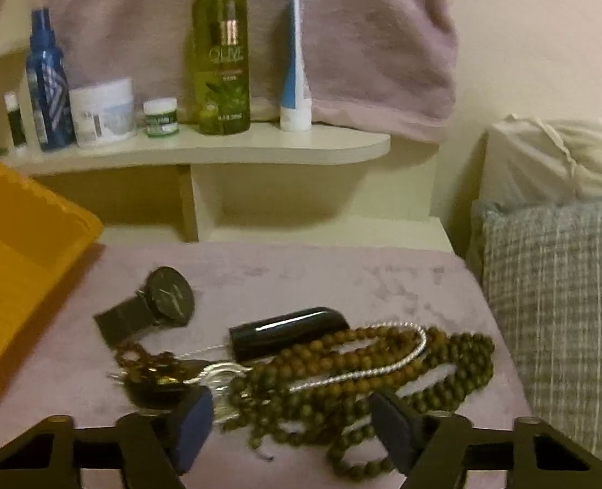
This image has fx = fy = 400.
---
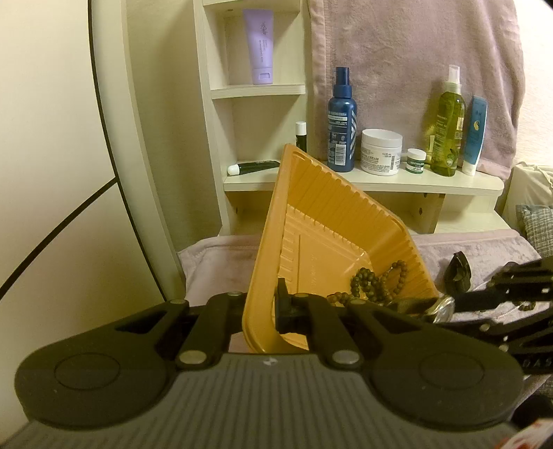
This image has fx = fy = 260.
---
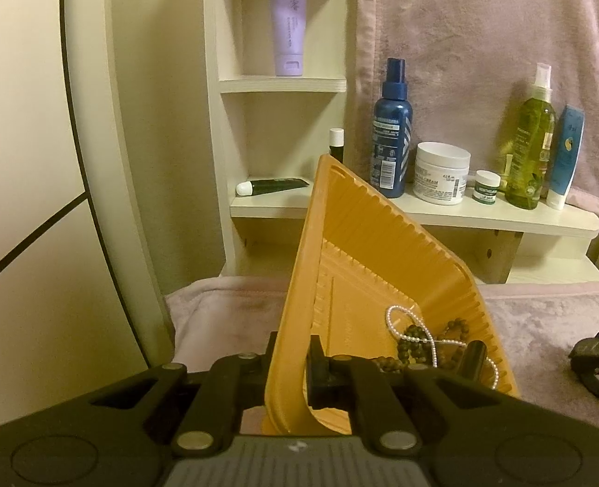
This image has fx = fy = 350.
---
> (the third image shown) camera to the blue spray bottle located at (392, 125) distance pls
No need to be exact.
~33 cm.
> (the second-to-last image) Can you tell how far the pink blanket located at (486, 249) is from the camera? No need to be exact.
~34 cm.
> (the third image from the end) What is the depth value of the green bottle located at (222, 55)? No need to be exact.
~31 cm.
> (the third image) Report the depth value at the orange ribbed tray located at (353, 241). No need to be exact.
~34 cm.
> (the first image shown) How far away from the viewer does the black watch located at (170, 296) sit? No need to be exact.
~27 cm.
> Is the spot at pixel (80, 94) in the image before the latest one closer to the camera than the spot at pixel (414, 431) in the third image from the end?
No.
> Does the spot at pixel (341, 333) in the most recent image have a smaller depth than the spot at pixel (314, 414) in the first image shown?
No.
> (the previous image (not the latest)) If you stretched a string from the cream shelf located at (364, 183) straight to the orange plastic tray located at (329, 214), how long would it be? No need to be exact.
~7 cm.
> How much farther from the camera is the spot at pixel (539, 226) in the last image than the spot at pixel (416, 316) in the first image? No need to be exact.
5 cm.
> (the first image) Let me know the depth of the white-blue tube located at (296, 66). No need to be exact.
~32 cm.
